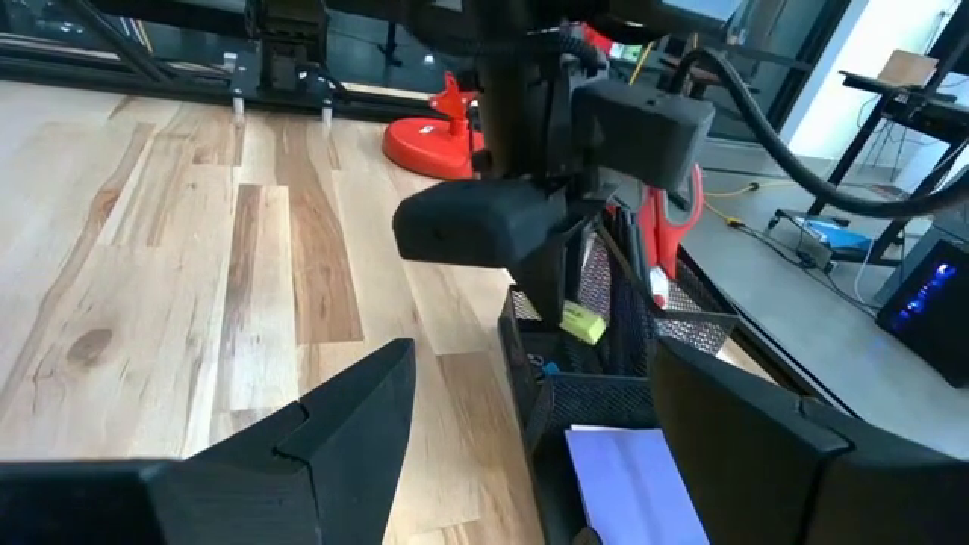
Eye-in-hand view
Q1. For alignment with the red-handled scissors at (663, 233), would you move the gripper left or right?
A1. right

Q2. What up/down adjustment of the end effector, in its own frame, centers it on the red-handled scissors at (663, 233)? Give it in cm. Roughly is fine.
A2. down: 3 cm

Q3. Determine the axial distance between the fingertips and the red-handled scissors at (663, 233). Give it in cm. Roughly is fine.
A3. 21 cm

